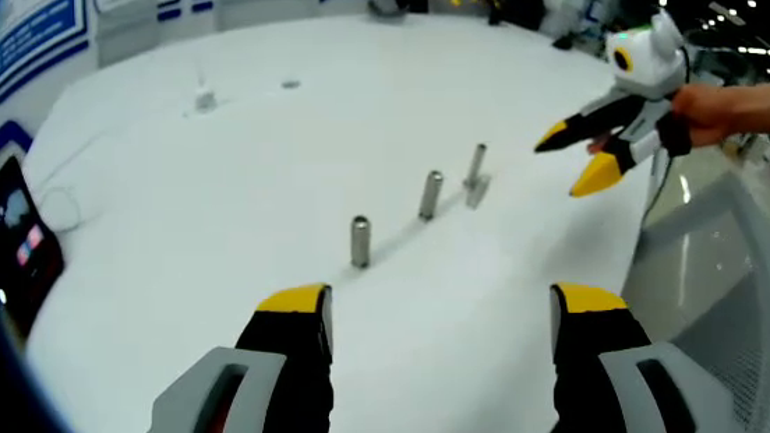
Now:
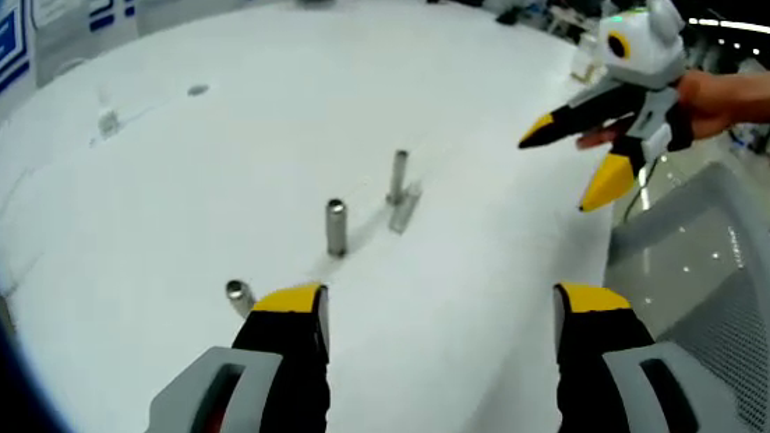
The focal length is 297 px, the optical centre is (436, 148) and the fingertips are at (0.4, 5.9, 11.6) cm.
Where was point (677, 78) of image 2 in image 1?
[674, 91]
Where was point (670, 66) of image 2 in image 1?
[668, 79]
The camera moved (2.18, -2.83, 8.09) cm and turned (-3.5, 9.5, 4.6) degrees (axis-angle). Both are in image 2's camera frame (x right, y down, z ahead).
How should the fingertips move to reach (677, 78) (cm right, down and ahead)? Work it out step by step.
In image 1: (674, 91)
Lens distortion: too large to triangulate
Depth ≈ 19.5 cm
Right of the camera ≈ 21.5 cm
Down from the camera ≈ -6.3 cm
Offset = (right, down, depth) − fingertips = (21.5, -6.3, 19.5) − (0.4, 5.9, 11.6) = (21.1, -12.2, 7.9) cm
Would the fingertips close on that exact spot? no
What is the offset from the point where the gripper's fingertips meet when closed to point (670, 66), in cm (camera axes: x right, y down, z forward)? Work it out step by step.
In image 1: (668, 79)
Lens distortion: too large to triangulate
Depth ≈ 18.7 cm
Right of the camera ≈ 19.8 cm
Down from the camera ≈ -7.0 cm
Offset = (right, down, depth) − fingertips = (19.8, -7.0, 18.7) − (0.4, 5.9, 11.6) = (19.4, -12.9, 7.1) cm
Would the fingertips close on that exact spot? no
